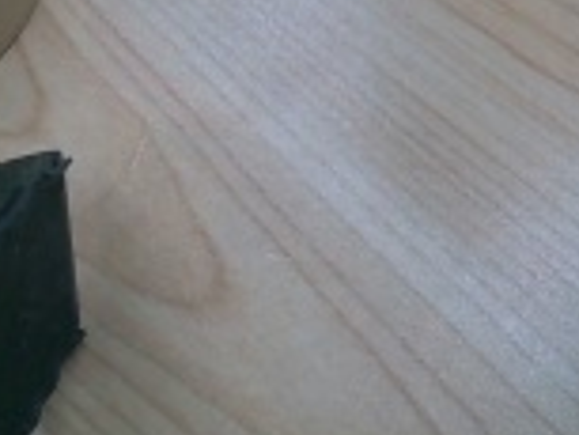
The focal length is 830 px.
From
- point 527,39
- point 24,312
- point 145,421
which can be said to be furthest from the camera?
point 527,39

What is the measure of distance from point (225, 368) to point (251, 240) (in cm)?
1.7

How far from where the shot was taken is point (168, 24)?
0.403 feet

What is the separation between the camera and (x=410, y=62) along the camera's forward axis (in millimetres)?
119

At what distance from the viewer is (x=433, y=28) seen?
0.398 feet

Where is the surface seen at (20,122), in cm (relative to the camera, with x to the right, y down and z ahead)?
(-3.8, -1.4, 11.7)

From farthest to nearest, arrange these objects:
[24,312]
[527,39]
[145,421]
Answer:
[527,39]
[145,421]
[24,312]

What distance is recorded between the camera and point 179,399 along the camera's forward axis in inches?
3.96

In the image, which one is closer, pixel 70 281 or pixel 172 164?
pixel 70 281

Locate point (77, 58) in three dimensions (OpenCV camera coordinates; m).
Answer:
(-0.031, -0.024, 0.121)

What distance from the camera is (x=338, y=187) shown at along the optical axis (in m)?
0.111

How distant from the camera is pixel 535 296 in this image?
0.104m

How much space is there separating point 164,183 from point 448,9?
5.0 centimetres

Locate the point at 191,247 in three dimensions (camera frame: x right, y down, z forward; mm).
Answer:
(-13, 4, 108)

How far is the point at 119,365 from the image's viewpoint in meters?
0.103

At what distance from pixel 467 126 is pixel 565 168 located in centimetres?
1.4

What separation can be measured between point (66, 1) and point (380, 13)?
48 millimetres

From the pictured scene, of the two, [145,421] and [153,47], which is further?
[153,47]

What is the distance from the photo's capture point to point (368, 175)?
4.39 inches

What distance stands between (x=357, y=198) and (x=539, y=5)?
0.043 m

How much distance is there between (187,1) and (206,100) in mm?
18

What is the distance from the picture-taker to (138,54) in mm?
121
